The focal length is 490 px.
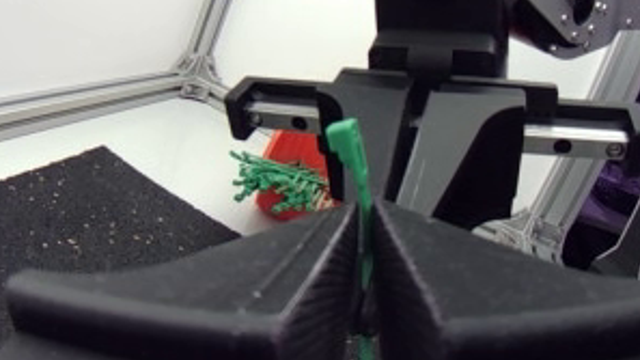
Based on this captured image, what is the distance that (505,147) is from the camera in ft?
0.500

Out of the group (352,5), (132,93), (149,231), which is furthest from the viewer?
(352,5)

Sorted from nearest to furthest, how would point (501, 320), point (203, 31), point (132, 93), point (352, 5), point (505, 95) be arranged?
1. point (501, 320)
2. point (505, 95)
3. point (132, 93)
4. point (352, 5)
5. point (203, 31)

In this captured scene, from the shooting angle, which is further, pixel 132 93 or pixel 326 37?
pixel 326 37

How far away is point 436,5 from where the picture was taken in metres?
0.162

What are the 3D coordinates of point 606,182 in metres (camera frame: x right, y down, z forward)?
(1.068, 0.051, 1.621)

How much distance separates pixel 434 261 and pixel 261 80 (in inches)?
5.89

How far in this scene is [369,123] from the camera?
0.485ft

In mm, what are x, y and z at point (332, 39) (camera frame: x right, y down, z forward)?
(22, -251, 854)

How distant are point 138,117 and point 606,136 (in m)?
0.717

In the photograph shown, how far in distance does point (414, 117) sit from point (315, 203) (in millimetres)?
355

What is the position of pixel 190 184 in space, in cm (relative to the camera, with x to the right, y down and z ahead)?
(-17.1, 1.0, 63.3)

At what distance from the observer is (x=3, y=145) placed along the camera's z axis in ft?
1.667

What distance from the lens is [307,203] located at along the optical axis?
506 mm

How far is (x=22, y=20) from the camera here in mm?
504

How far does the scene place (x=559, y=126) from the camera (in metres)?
0.157

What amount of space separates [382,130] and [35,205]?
1.388ft

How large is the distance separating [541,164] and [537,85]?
0.720 metres

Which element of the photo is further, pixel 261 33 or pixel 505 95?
pixel 261 33

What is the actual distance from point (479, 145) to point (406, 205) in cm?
4.2

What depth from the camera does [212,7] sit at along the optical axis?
0.870 m

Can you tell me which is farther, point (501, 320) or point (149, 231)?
point (149, 231)

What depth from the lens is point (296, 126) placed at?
0.193 metres
